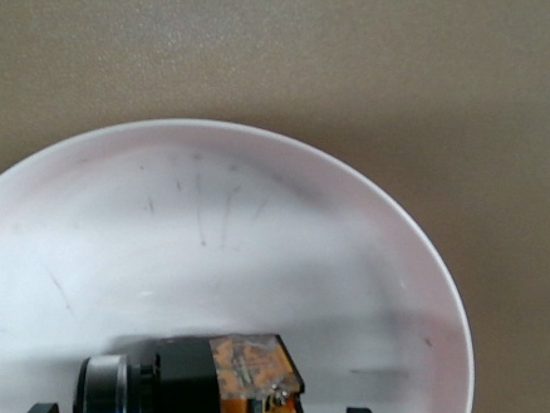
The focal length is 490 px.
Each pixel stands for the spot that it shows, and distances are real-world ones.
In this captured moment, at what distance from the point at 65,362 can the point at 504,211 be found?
0.159m

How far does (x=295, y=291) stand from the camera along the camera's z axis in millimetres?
165

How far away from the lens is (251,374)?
146 millimetres

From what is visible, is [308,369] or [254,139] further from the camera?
[308,369]

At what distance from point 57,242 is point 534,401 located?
182mm

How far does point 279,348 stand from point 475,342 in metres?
0.073

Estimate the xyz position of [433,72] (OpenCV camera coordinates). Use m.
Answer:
(0.048, -0.041, 0.155)

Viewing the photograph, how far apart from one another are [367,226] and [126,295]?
83mm

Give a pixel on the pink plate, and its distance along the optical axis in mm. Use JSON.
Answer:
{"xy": [187, 227], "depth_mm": 157}

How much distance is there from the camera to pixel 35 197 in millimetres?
145

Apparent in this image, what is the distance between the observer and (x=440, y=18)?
5.98 inches

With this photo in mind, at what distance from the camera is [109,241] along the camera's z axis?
0.156m

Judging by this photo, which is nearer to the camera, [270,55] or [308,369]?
[270,55]

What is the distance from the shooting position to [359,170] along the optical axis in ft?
0.526

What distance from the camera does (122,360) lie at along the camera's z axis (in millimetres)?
145

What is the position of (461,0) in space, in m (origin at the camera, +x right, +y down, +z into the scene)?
(0.055, -0.060, 0.151)

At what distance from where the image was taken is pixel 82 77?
0.148 m

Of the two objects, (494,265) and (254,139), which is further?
(494,265)
